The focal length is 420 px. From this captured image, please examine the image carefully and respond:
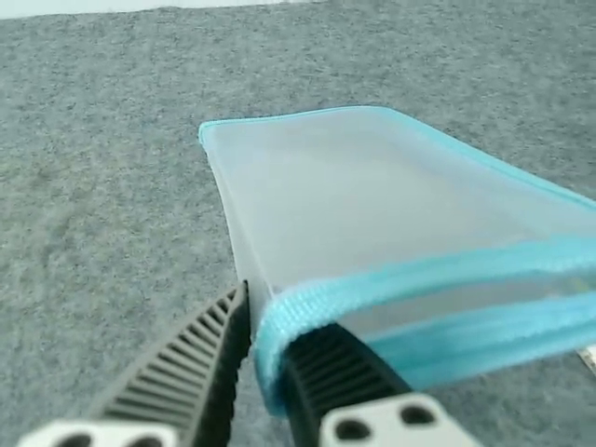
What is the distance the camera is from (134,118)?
0.916 ft

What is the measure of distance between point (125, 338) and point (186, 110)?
0.153 m

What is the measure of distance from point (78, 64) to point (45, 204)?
0.400 feet

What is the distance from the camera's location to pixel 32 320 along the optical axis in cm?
21.3

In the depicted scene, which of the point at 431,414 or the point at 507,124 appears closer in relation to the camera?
the point at 431,414

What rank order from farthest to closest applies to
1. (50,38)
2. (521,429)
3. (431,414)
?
1. (50,38)
2. (521,429)
3. (431,414)

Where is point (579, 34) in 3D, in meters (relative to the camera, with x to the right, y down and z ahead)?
(0.200, -0.137, 0.297)

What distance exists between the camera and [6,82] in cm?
30.3

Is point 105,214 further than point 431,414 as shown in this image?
Yes

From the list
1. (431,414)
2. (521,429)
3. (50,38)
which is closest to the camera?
(431,414)

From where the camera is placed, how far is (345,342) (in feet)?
0.314

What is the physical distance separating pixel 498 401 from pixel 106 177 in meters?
0.240

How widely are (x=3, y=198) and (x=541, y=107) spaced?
33.8 cm

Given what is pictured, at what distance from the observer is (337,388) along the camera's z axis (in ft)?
0.264

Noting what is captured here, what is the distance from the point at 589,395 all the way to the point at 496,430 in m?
0.045

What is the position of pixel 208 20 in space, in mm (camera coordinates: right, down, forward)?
(-71, -163, 332)

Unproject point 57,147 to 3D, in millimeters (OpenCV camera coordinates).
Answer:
(-154, -51, 270)

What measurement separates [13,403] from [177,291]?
0.088 metres

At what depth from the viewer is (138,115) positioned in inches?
11.05

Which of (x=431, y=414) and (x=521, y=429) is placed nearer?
(x=431, y=414)

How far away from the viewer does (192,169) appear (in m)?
0.256

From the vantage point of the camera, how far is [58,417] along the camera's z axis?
0.622ft

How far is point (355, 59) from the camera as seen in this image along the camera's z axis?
1.006 ft
